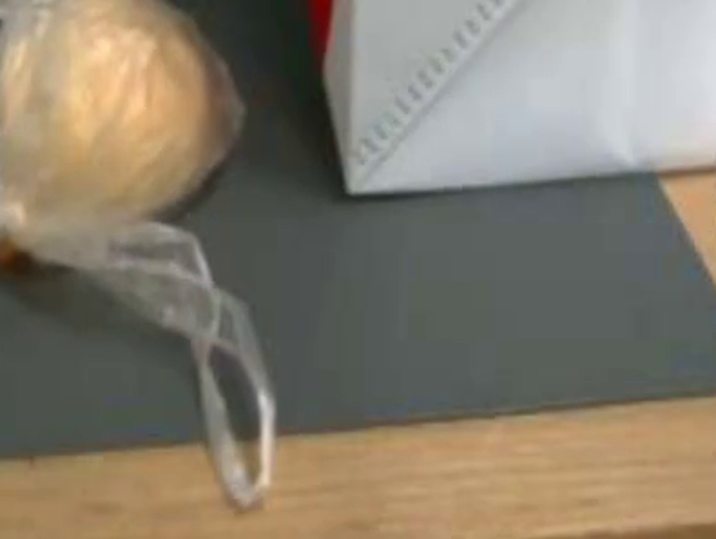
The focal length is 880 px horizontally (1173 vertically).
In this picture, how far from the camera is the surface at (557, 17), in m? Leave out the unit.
0.282
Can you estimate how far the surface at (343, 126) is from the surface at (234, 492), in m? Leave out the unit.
0.107
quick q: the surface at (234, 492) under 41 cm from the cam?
Yes.
